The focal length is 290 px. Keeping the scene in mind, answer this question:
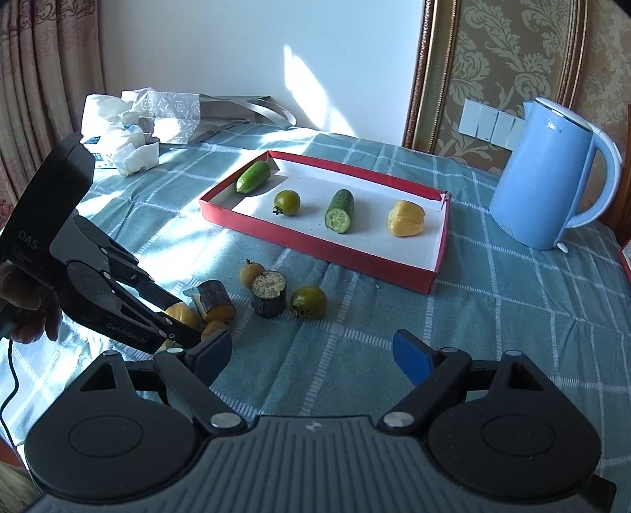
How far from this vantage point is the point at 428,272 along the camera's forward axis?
28.8 cm

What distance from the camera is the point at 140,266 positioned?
1.064 ft

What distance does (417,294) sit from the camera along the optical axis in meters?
0.316

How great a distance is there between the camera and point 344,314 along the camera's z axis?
0.293 metres

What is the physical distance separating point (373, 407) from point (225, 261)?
227 millimetres

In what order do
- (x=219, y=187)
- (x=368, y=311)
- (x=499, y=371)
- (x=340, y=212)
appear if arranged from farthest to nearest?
1. (x=219, y=187)
2. (x=340, y=212)
3. (x=368, y=311)
4. (x=499, y=371)

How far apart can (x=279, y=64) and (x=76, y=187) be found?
0.803 meters

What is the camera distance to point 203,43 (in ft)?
2.329

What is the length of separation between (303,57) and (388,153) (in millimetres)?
403

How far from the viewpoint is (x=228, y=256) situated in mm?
345

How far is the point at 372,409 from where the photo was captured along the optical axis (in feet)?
0.732

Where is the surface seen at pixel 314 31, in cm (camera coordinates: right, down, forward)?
(0.3, -62.2, 61.4)

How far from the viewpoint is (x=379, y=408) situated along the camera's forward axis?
8.79 inches

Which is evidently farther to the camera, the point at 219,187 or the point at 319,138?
the point at 319,138

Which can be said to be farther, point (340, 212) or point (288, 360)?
point (340, 212)

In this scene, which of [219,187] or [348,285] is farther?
[219,187]

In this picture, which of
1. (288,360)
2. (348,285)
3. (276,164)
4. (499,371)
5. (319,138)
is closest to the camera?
(499,371)

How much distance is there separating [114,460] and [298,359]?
0.226 m

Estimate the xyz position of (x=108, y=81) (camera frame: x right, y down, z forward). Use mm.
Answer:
(-893, -792, 868)

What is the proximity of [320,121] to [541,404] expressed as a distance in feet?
2.897

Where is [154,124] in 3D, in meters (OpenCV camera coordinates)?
(-0.380, -0.330, 0.574)

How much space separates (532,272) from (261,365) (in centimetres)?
39.1

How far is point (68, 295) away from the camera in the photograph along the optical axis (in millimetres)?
126
